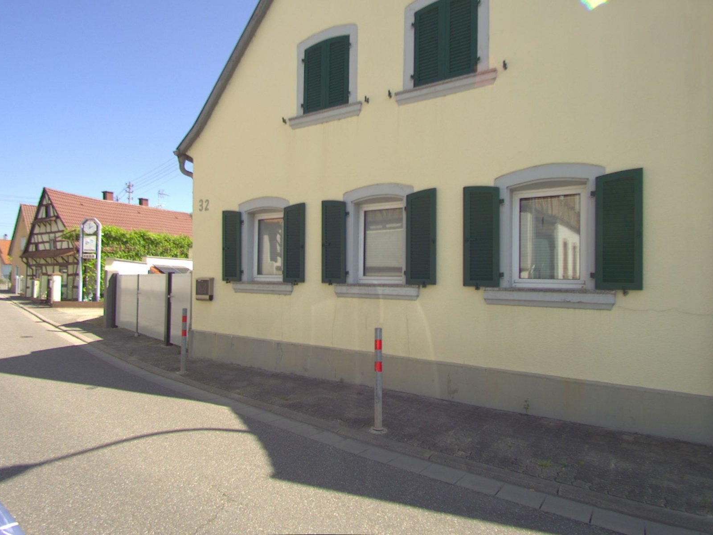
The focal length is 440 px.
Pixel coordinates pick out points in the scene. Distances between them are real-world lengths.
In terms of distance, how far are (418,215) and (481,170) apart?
907 mm

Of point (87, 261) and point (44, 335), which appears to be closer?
point (44, 335)

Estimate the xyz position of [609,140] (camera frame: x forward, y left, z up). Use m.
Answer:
(4.81, -2.62, 1.29)

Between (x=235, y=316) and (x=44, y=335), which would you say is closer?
(x=235, y=316)

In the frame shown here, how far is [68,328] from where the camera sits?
430 inches

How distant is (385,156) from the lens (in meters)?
6.11

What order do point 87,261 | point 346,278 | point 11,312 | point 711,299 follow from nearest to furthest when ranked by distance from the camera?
point 711,299 → point 346,278 → point 11,312 → point 87,261

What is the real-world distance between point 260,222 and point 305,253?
1400 mm

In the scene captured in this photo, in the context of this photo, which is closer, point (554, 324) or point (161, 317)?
point (554, 324)

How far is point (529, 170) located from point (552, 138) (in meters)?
0.44

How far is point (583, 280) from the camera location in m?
4.88

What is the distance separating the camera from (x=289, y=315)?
691 centimetres

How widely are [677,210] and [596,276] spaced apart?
3.01ft

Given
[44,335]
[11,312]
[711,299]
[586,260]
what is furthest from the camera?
[11,312]

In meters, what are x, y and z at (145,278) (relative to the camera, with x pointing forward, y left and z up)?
(10.68, 5.24, -0.26)

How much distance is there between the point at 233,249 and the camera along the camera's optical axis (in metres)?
7.52

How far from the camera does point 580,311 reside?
4942mm

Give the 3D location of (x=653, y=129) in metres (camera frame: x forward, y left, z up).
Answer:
(4.64, -2.94, 1.33)

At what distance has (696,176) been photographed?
14.7 feet

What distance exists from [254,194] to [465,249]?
12.1 ft

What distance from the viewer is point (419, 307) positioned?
5838mm

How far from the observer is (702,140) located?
4434mm

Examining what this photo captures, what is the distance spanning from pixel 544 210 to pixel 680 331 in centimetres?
178
